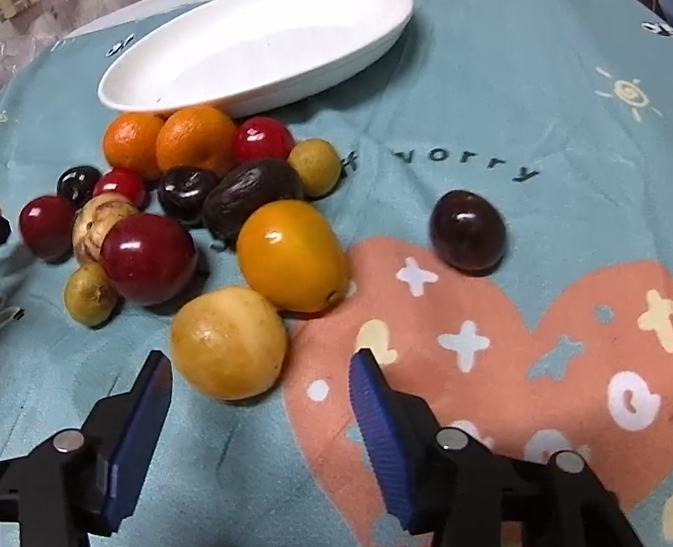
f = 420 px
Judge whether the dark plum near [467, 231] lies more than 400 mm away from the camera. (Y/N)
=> N
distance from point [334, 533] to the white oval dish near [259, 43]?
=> 353 mm
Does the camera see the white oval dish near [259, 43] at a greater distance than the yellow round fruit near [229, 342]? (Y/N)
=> Y
